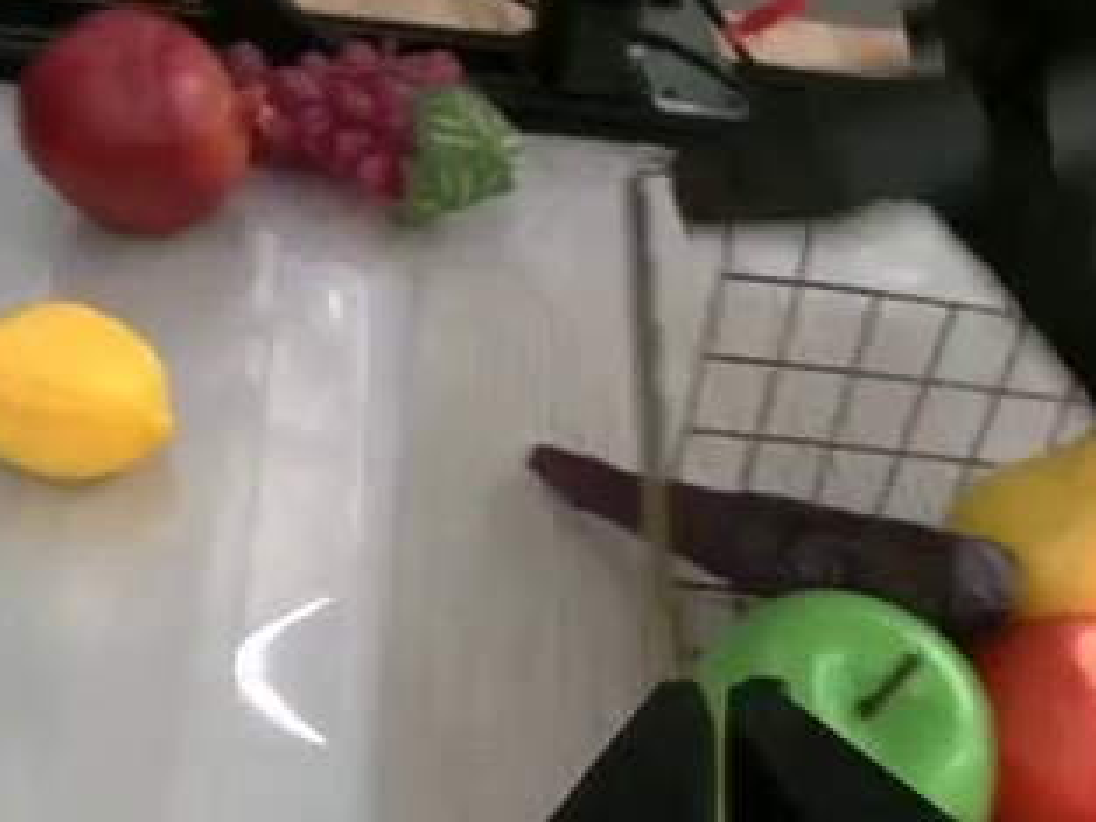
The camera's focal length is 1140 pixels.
In this image, is the red apple at column 127, row 106 narrower than 0.17 metres?
A) No
B) Yes
-> B) Yes
How far away does the green fruit at column 828, row 641 sit from the point where this was shot?
A) 2.717 metres
B) 0.277 metres
C) 1.269 metres
D) 0.593 metres
-> B) 0.277 metres
quick check: the red apple at column 127, row 106 or the yellow pear at column 1083, row 505 closer to cam?
A) the red apple
B) the yellow pear
-> B) the yellow pear
